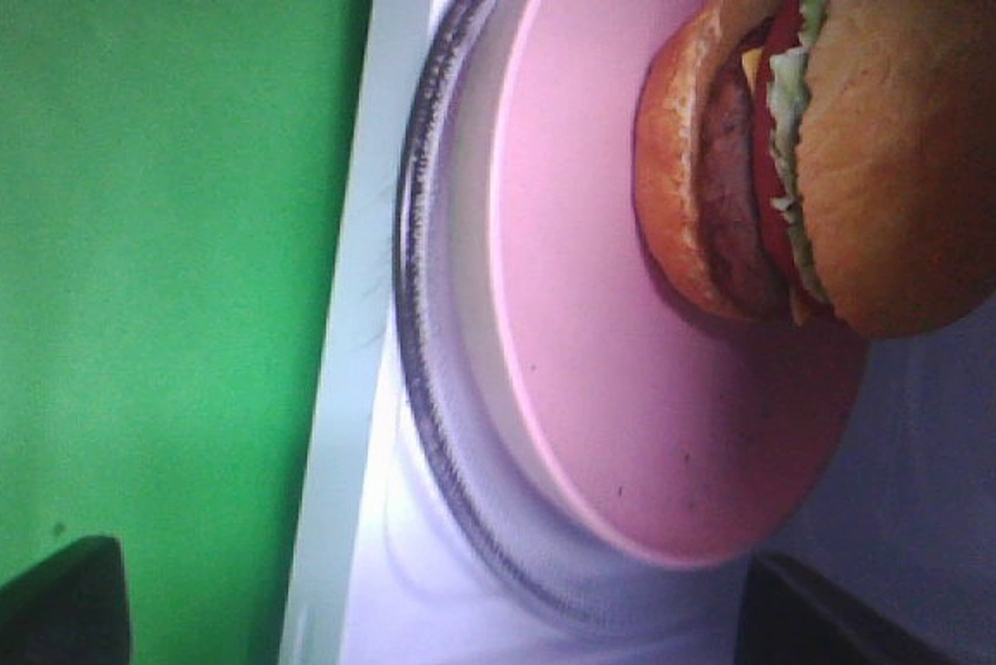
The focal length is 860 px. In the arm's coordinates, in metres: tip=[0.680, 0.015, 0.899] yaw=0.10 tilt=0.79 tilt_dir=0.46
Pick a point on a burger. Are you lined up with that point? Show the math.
Burger: at (817, 133)
Going straight down, the gripper lands at: (77, 468)
Offset right in the picture ≈ 0.151 m
Offset up in the picture ≈ 0.084 m
Picture right, in the arm's axes = (cos(yaw), sin(yaw)) = (cos(0.10), sin(0.10)) = (0.995, 0.100)
Picture up, in the arm's axes = (-sin(yaw), cos(yaw)) = (-0.100, 0.995)
Move = offset right · picture right + offset up · picture up = 0.151 · (0.995, 0.100) + 0.084 · (-0.100, 0.995) = (0.142, 0.099) m
Goal = tip + move = (0.680, 0.015) + (0.142, 0.099) = (0.822, 0.114) m
Length of the move = √(0.142² + 0.099²) = 0.173 m
Lined up (within 0.02 m)? 0.173 ≥ 0.02, so no
